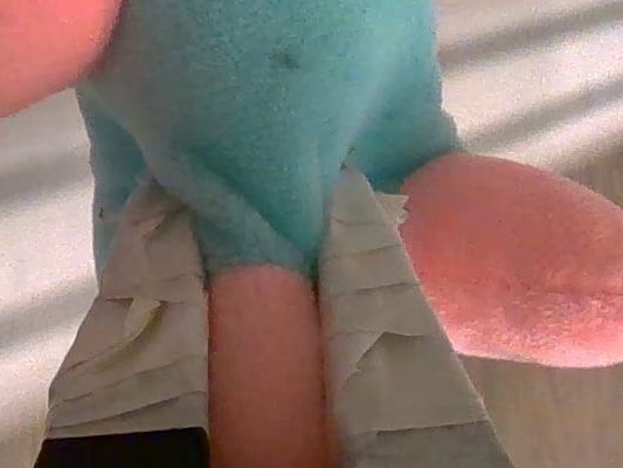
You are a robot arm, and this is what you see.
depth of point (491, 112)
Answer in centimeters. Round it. 41
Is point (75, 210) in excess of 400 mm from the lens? Nope
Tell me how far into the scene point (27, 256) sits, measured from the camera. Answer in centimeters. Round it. 24
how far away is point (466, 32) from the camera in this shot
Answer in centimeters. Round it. 38
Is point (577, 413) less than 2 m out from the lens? Yep
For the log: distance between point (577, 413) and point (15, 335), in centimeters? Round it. 56
